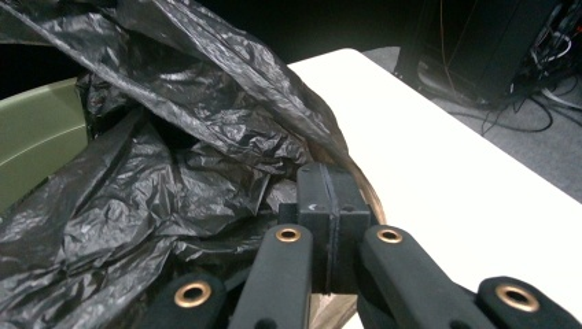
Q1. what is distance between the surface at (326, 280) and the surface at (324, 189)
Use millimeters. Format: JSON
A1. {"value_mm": 26}

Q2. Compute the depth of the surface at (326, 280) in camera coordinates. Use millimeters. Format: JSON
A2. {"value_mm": 82}

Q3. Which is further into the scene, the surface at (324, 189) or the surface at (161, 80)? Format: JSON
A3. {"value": "surface at (161, 80)"}

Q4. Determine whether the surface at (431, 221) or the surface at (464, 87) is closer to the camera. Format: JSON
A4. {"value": "surface at (431, 221)"}

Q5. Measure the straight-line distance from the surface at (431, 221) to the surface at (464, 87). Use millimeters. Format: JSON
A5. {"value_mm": 1451}

